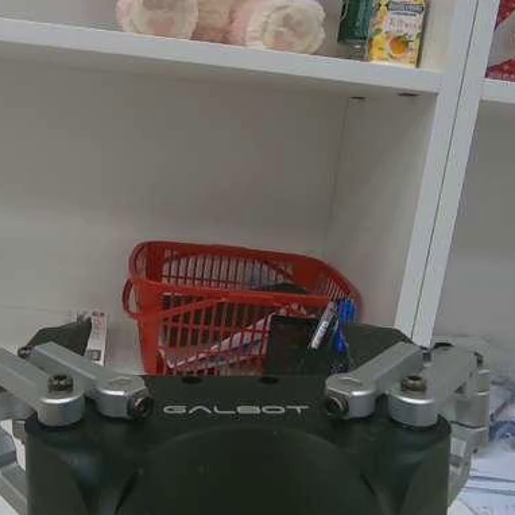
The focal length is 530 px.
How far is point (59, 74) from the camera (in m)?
0.67
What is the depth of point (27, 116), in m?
0.68
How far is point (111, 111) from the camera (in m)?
0.68
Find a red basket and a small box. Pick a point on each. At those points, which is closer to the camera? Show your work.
Red basket: at (205, 309), depth ≈ 54.2 cm
Small box: at (401, 3), depth ≈ 48.0 cm
Depths: 48.0 < 54.2
Closer to the camera: small box
